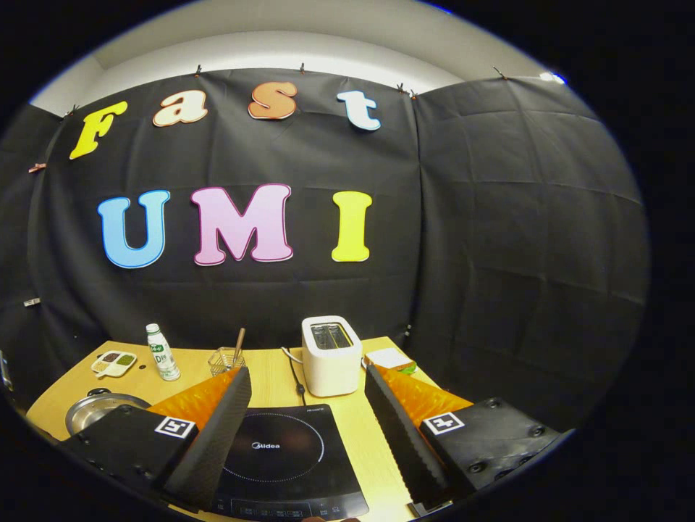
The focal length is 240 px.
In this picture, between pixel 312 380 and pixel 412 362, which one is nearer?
pixel 312 380

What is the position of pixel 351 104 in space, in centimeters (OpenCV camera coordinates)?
(6.0, -78.3, 80.8)

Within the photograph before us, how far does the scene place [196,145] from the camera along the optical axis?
2.066 feet

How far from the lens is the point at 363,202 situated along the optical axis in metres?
0.902

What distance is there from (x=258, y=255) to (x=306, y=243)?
18.5cm

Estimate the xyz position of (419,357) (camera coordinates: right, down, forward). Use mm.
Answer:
(382, 537, 1037)

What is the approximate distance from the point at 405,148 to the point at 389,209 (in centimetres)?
36.4

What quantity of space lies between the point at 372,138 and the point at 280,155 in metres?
0.412

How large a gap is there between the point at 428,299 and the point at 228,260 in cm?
87.3

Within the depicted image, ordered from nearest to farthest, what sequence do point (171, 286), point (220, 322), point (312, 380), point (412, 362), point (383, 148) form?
point (312, 380), point (412, 362), point (171, 286), point (220, 322), point (383, 148)

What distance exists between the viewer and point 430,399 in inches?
3.61

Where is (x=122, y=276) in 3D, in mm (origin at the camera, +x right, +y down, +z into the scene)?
(-840, 61, 566)

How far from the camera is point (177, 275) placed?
0.688 metres

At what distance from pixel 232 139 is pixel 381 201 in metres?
0.654

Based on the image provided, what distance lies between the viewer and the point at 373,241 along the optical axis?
3.100 ft

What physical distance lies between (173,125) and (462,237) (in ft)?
4.204

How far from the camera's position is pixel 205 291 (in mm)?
741

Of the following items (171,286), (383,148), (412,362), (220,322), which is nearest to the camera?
(412,362)

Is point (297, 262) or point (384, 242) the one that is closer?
point (297, 262)

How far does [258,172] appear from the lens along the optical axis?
29.05 inches

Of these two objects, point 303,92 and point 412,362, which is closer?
point 412,362

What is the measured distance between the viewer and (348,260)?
0.920 m

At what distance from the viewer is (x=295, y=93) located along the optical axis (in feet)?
2.360
